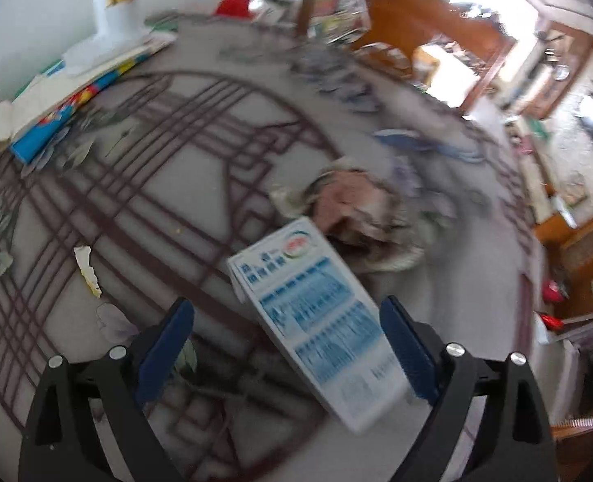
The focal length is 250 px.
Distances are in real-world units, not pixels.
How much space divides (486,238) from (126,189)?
349mm

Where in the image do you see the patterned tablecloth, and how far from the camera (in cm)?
(166,202), 16.6 cm

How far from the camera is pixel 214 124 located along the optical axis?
207 mm

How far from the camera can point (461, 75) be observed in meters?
2.691

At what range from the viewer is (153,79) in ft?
0.747

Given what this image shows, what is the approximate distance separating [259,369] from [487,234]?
10.32 inches

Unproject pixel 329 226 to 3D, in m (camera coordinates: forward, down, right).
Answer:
(0.133, -0.008, 0.018)

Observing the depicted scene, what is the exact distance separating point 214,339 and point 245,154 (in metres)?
0.145

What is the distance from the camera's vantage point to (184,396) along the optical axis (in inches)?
4.60

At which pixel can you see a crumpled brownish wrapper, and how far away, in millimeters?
[354, 215], 130 millimeters

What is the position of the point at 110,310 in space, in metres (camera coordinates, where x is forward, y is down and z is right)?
(0.126, 0.047, -0.120)

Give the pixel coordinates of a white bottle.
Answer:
(113, 10)

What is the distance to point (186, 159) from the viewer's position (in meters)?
0.185

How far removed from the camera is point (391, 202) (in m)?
0.134

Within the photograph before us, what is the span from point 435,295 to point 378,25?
0.473 metres

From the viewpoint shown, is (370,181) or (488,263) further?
(488,263)

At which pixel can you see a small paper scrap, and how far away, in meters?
(86, 268), 0.132 meters

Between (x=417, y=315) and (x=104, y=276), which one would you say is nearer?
(x=104, y=276)

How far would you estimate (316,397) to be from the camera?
13.2 cm

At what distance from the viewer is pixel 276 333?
0.110 meters

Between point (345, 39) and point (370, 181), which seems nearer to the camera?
point (370, 181)
